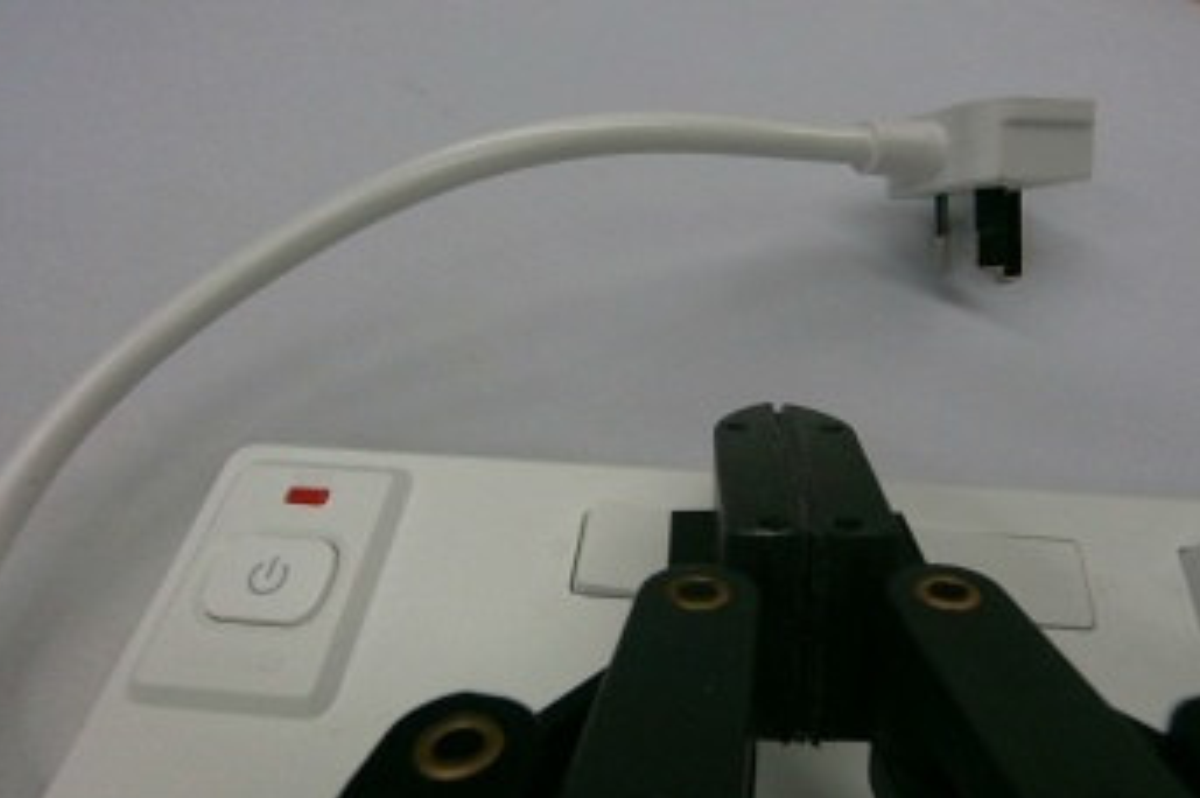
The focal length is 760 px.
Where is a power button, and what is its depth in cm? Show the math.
Pixel: (274, 568)
Edge pixels: (208, 581), (330, 581)
Size in pixels = 330 - 208 = 122 px
True size ≈ 1.8 cm
Depth = focal length × true size / size in pixels = 760 × 1.8 / 122 = 11.2 cm
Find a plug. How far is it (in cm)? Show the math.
Pixel: (995, 148)
Edge pixels: (977, 103), (977, 260)
Size in pixels = 260 - 103 = 157 px
True size ≈ 3.3 cm
Depth = focal length × true size / size in pixels = 760 × 3.3 / 157 = 16.0 cm
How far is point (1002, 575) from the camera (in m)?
0.11
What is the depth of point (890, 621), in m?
0.07
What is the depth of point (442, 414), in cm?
15.7
